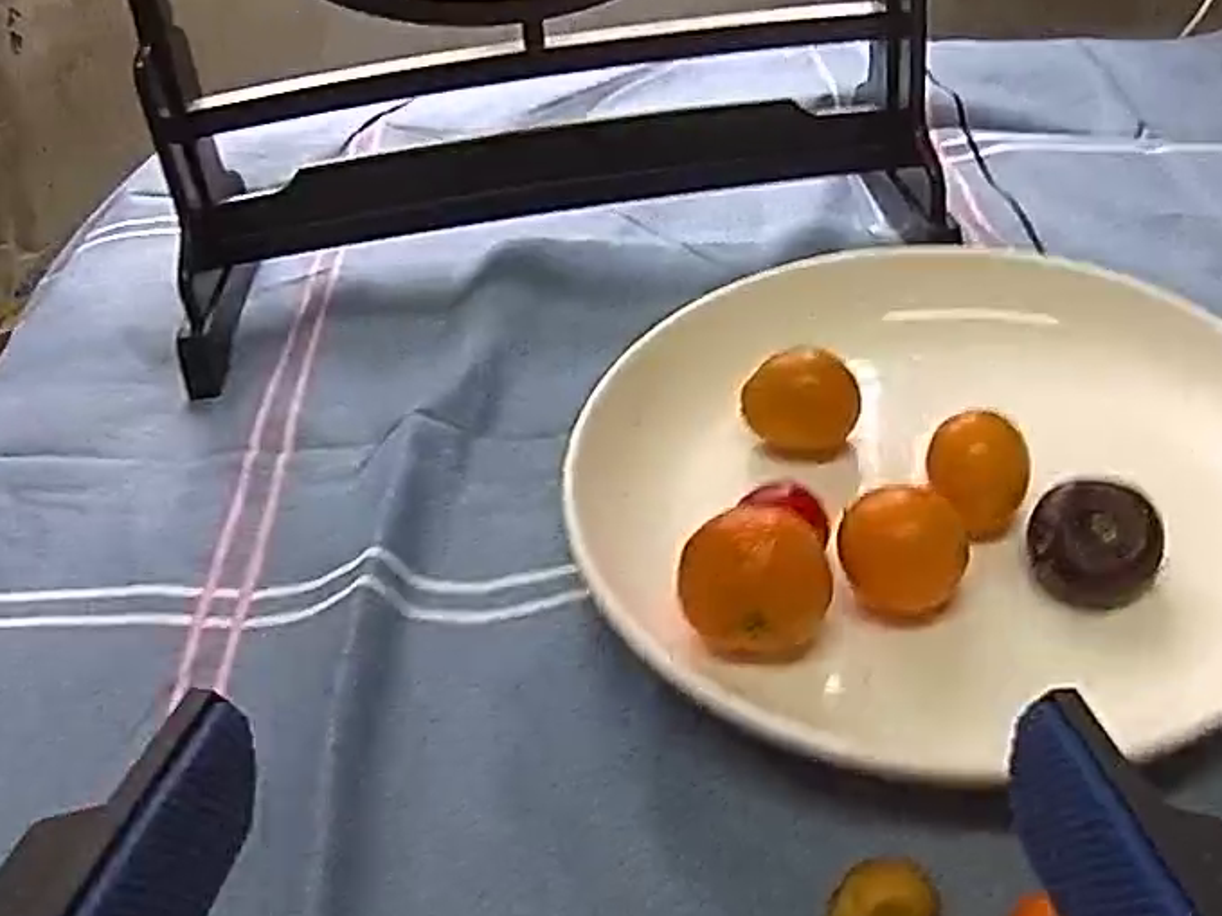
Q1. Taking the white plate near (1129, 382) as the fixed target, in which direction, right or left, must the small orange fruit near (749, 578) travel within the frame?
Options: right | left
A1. right

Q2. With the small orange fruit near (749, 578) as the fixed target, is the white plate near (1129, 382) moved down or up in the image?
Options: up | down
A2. down

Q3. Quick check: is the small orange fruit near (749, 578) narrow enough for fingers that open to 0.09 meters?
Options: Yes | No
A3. Yes

